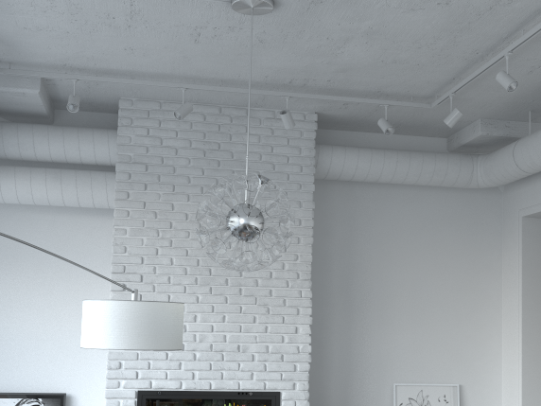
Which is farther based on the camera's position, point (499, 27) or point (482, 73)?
point (482, 73)

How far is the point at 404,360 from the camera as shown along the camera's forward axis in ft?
25.2

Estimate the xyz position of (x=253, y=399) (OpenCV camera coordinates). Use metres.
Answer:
(-0.14, 1.62, 6.84)

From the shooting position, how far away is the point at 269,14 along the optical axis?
507 centimetres

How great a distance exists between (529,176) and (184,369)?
138 inches

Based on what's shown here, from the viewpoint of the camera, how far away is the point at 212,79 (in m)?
6.44

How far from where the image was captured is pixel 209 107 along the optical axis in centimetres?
711

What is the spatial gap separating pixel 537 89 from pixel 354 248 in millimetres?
2282

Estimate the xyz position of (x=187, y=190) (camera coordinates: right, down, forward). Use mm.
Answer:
(-681, -99, 6986)

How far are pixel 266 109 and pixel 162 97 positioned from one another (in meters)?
0.88

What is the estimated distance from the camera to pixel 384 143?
7938 mm

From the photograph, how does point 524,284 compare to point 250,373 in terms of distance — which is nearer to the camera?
point 250,373

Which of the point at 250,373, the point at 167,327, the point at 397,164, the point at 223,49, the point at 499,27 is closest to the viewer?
the point at 167,327

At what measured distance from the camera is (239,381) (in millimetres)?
6844

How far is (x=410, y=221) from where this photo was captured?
787cm

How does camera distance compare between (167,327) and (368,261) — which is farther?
(368,261)

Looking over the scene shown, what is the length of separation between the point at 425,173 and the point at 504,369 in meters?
2.03

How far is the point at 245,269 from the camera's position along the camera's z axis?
4.62m

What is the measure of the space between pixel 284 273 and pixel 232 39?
2255 millimetres

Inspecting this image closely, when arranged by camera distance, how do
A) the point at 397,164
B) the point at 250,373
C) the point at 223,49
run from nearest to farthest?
the point at 223,49 < the point at 250,373 < the point at 397,164

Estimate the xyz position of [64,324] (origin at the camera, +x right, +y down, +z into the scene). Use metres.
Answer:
(-1.76, 1.04, 7.26)

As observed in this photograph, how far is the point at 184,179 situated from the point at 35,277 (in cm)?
158

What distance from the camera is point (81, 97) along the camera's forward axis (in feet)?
23.3
